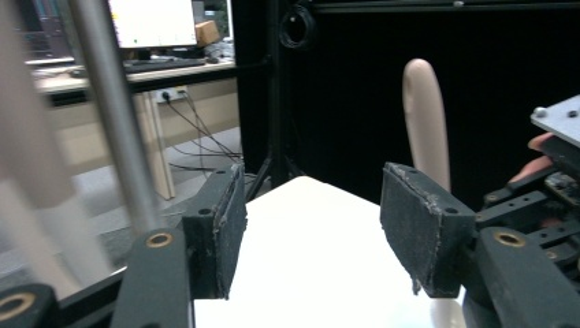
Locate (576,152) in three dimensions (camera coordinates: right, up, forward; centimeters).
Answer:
(17.0, 0.7, 17.5)

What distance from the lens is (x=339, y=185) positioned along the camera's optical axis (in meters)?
1.50

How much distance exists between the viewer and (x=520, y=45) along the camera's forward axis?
86.9cm

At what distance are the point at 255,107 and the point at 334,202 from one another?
3.353ft

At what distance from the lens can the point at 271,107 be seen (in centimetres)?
150.7

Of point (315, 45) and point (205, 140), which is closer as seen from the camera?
point (315, 45)

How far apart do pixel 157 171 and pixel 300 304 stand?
156.1 cm

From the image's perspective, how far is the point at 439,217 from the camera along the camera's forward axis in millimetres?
71

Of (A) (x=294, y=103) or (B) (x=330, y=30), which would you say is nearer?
(B) (x=330, y=30)

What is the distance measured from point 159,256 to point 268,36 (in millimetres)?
1436

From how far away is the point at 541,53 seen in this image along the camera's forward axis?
0.84 meters

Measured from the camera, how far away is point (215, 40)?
201.4cm

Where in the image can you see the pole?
(112, 116)

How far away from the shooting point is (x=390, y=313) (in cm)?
37.7

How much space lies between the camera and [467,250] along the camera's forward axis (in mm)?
71

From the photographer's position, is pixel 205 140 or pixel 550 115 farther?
pixel 205 140

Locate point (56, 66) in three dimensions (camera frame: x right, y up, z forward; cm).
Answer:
(-121.6, 51.4, 153.8)

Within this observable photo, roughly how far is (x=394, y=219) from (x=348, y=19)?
1.27 metres
